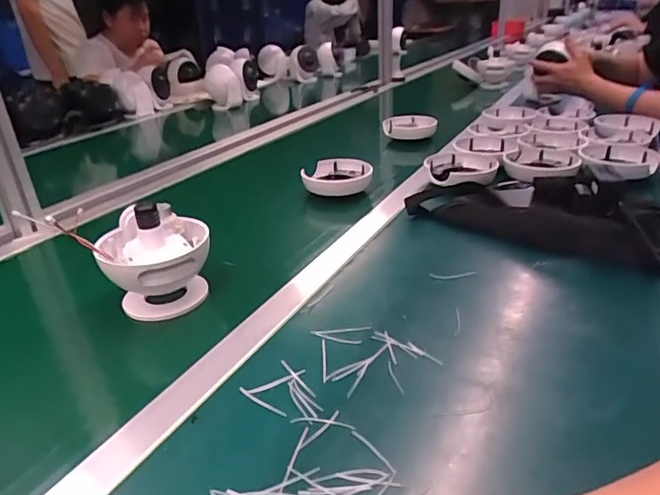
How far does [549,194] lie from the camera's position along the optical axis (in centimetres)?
70.9

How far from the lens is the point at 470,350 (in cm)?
44.9

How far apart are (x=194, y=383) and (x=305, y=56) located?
6.685ft

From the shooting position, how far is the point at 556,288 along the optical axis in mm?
559

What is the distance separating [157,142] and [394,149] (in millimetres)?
917

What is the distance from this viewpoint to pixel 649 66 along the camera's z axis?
59.66 inches

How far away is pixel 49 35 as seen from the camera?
227.8 centimetres

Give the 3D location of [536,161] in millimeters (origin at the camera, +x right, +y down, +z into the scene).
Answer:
(374, -156, 892)

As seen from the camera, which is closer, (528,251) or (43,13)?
(528,251)

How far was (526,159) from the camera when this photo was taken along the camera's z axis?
0.89 metres

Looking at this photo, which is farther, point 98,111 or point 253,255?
point 98,111

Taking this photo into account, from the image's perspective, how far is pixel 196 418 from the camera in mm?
392

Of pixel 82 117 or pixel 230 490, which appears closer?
pixel 230 490

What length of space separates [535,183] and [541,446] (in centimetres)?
47.8

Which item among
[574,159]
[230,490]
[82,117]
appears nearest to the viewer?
[230,490]

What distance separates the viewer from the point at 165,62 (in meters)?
1.99

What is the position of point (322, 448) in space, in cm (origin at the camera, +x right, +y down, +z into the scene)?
(-0.5, 14.6, 35.8)

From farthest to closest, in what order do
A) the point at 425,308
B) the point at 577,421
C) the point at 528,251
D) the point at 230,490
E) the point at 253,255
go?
the point at 253,255
the point at 528,251
the point at 425,308
the point at 577,421
the point at 230,490

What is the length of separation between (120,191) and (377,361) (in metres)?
0.69

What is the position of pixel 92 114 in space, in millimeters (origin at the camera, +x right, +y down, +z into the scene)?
(-719, -403, 1489)

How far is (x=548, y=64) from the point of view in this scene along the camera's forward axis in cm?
149.4

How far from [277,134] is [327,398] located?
3.598 feet

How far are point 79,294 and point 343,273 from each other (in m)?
0.50
